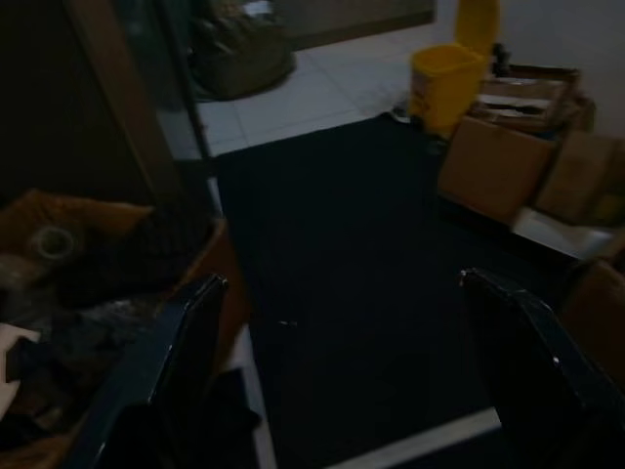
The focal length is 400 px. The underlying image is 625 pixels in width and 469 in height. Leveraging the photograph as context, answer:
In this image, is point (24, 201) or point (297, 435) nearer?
point (24, 201)

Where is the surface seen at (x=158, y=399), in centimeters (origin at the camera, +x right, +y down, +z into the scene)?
(-2.6, 2.7, 6.5)

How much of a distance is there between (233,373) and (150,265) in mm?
537

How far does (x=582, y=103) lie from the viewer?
39.80 inches

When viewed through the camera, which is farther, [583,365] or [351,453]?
[351,453]

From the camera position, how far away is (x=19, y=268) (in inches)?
17.38

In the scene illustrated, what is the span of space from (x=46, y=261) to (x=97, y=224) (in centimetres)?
9.0

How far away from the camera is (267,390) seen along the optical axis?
0.863 m

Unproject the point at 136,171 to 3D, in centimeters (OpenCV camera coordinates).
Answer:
(-29.6, -10.3, 65.4)

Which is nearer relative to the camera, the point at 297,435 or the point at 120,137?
the point at 120,137

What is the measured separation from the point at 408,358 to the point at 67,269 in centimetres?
68.8

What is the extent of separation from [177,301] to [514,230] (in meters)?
1.100

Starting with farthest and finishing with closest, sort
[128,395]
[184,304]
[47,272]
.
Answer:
[47,272] > [184,304] > [128,395]

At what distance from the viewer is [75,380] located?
341 millimetres

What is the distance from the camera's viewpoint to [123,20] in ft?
1.768

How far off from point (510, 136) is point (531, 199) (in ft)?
0.555

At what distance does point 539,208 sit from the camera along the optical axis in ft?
3.233

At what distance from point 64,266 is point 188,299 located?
0.453 meters

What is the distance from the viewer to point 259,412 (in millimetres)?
831

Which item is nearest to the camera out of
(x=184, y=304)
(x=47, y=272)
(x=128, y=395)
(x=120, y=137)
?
(x=128, y=395)

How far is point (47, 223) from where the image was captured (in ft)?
1.808

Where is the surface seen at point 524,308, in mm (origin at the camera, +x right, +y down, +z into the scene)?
(43, 15, 81)

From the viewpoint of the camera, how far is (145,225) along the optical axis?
46.6 cm
